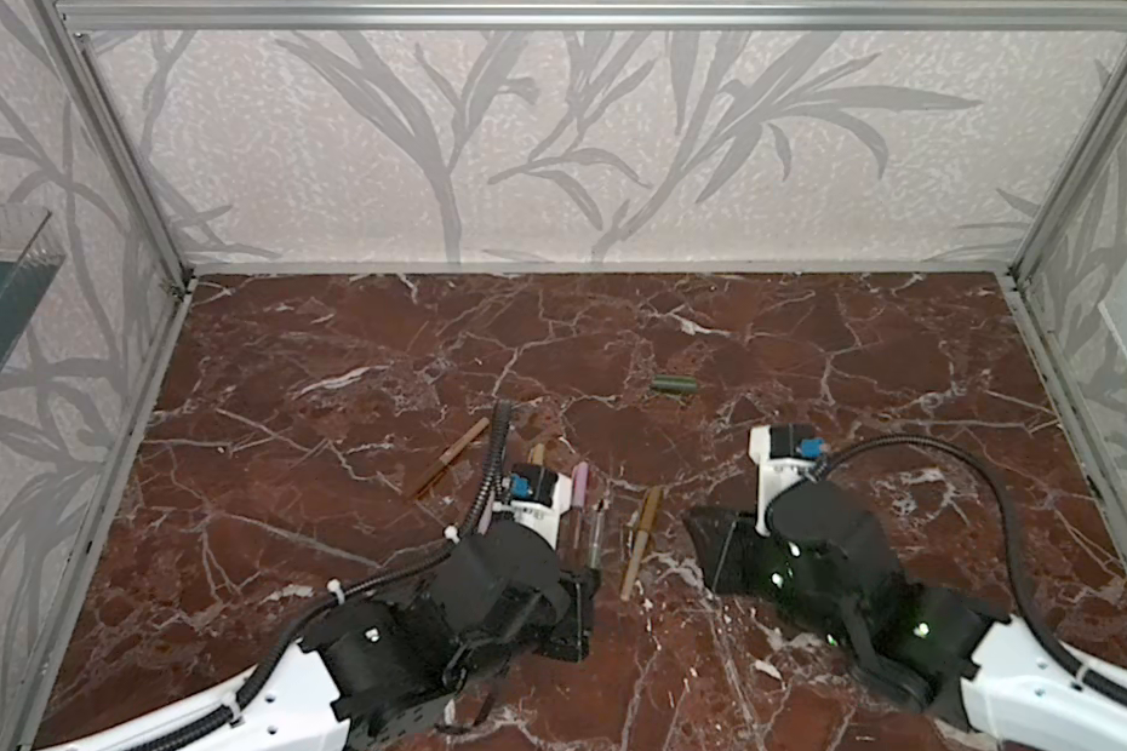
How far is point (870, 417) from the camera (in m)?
1.088
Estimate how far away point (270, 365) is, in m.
1.135
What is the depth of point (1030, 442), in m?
1.065
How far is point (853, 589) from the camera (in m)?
0.610
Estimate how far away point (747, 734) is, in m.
0.848
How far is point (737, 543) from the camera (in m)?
0.711
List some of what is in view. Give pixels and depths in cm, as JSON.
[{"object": "brown pen", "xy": [476, 429], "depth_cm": 107.1}]
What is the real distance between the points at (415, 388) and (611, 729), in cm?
46.8
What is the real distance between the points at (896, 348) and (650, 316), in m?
0.322
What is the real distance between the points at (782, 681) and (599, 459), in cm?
30.9
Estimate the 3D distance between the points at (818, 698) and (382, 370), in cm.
62.9
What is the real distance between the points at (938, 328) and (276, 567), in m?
0.873
